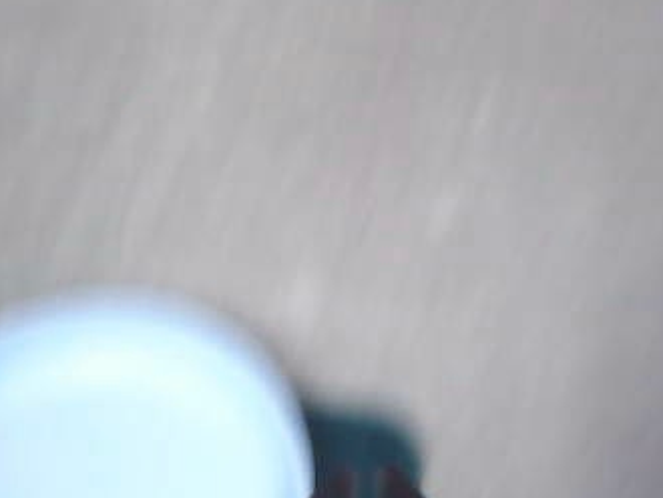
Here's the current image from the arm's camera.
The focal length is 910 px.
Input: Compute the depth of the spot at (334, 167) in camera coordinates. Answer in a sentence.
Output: From the viewpoint of this photo, the spot at (334, 167) is 51.8 centimetres away.
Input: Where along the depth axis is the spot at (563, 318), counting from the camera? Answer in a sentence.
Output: The camera's distance to the spot at (563, 318) comes out to 45.2 centimetres.
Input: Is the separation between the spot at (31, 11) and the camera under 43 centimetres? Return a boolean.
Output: false
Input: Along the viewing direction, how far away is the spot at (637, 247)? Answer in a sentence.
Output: The camera sees the spot at (637, 247) at a depth of 47.8 centimetres.
